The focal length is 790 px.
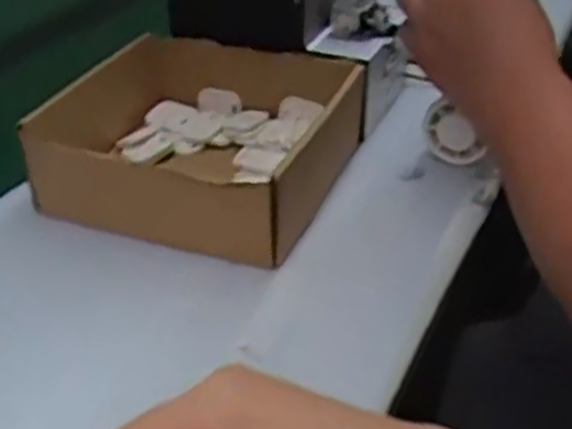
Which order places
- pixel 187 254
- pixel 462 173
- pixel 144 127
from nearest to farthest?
1. pixel 187 254
2. pixel 462 173
3. pixel 144 127

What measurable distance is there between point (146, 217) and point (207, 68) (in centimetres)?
19.2

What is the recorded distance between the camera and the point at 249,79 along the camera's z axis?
0.670 metres

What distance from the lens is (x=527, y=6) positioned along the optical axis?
51.7cm

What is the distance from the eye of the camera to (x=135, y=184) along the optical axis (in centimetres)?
51.9

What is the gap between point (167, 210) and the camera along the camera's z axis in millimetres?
524

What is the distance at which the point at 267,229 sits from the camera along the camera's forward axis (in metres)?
0.503

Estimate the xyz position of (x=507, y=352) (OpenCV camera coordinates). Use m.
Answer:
(0.163, 0.102, 0.576)

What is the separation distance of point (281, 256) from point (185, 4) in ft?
0.884

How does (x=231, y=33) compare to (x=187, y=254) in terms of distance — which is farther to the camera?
(x=231, y=33)

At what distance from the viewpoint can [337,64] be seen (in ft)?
2.016

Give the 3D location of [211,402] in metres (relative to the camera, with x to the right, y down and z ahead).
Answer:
(-0.023, 0.058, 0.244)

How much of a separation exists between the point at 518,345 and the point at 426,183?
14.1 centimetres

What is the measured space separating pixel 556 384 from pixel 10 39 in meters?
0.827

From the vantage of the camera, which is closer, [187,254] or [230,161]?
[187,254]

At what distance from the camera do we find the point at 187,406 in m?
0.246

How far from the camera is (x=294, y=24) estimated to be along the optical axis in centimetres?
64.0

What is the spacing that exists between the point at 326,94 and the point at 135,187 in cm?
19.5

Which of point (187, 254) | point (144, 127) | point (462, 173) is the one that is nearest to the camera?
point (187, 254)

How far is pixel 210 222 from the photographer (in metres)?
0.516

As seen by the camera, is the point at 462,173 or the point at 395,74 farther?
the point at 395,74

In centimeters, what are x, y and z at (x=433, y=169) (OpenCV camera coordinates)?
(11.7, -3.5, 62.1)
